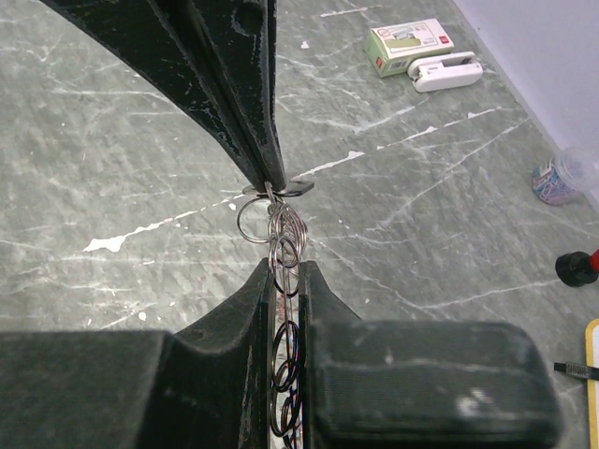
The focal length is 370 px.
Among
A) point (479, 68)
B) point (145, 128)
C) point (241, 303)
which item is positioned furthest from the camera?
point (479, 68)

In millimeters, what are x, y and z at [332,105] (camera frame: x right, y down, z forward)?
(34, -151, 477)

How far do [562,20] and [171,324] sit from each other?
0.606m

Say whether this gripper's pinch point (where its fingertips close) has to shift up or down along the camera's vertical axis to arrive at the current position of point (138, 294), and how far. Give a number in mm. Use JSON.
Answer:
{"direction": "down", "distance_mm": 53}

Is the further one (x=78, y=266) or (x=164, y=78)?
(x=78, y=266)

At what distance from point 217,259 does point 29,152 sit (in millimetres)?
231

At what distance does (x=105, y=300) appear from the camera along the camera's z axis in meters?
0.348

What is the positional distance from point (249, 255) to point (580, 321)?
39.6cm

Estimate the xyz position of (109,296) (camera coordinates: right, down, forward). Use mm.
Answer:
(-188, 72, 350)

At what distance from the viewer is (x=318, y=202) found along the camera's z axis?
42.4cm

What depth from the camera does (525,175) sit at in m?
0.493

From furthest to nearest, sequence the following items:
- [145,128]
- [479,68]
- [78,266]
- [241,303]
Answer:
[479,68], [145,128], [78,266], [241,303]

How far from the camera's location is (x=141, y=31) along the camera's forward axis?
88 millimetres

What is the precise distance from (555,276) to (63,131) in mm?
598

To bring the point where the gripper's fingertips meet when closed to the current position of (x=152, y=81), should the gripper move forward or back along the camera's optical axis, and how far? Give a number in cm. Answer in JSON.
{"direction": "back", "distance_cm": 4.7}

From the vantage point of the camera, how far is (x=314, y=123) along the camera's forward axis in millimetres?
461

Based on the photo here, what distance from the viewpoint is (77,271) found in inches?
13.88

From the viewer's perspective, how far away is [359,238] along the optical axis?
418mm

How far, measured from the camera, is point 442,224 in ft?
1.454

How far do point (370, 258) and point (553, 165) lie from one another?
0.880ft

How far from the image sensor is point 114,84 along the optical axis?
16.98 inches

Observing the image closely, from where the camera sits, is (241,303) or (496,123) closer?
(241,303)

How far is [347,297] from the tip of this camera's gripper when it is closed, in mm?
255

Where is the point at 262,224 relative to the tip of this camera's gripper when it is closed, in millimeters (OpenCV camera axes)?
(-45, -14, 253)

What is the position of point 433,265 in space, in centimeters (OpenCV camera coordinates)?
(14.6, 5.0, 42.3)

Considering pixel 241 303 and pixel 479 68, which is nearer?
pixel 241 303

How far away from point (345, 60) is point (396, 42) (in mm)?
70
